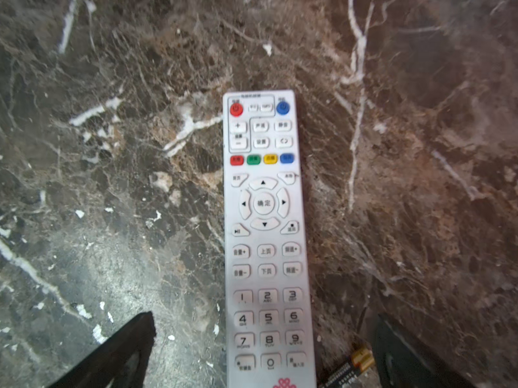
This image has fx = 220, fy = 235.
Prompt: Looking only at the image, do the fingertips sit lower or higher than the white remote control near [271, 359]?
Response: Higher.

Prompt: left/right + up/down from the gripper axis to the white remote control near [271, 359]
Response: Right by 0.3 inches / down by 1.7 inches.

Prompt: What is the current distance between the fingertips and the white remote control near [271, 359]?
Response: Roughly 1.8 inches.

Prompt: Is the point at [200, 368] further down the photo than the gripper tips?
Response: Yes.

